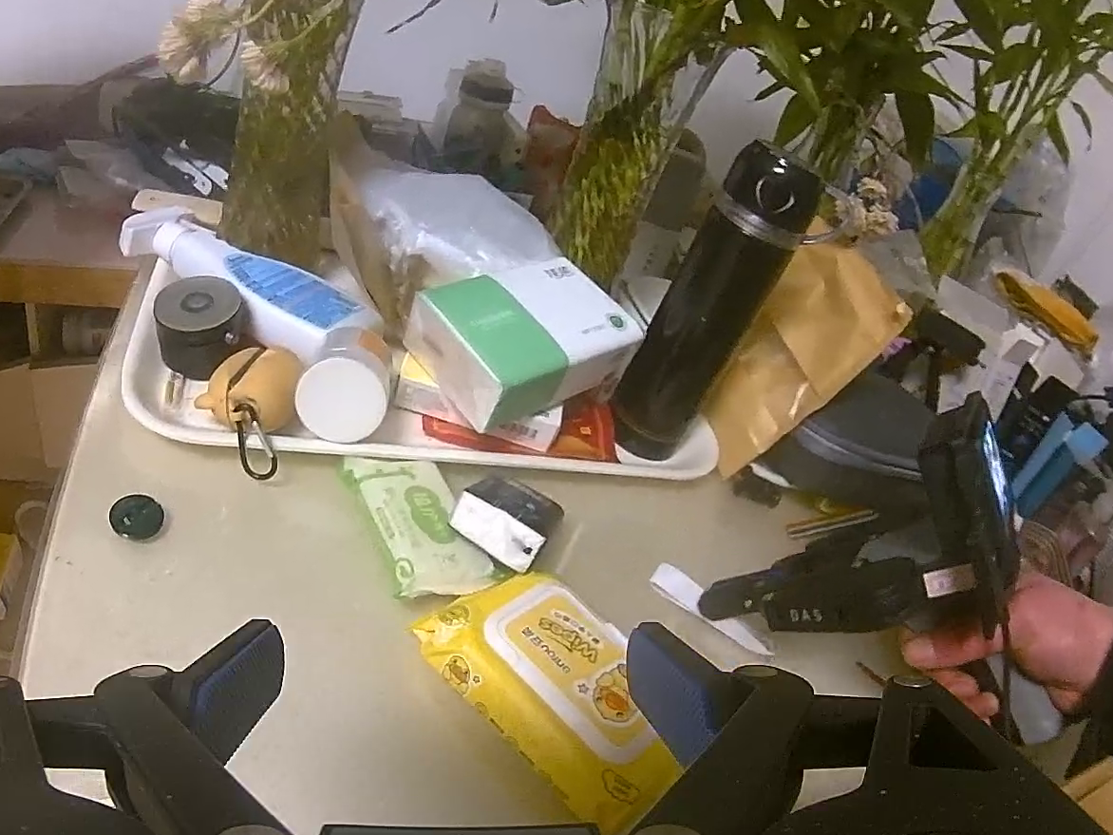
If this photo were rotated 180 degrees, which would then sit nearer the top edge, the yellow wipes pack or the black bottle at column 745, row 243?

The yellow wipes pack

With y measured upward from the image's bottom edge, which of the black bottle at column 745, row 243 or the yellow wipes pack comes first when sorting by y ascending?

The yellow wipes pack

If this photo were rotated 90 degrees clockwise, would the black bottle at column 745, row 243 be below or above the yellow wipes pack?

Below

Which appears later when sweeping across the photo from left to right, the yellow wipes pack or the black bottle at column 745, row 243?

The black bottle

